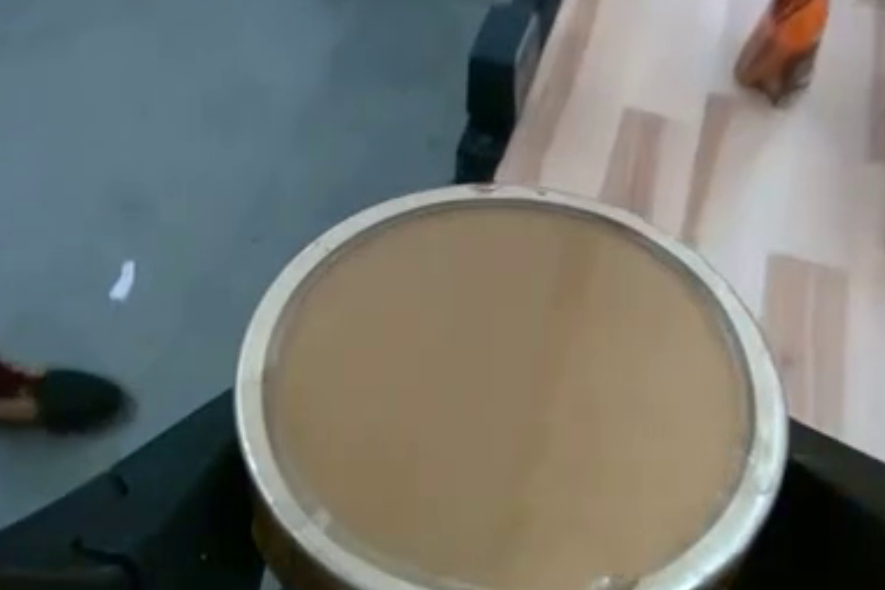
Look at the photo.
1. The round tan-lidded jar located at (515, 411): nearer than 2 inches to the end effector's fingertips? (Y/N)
Y
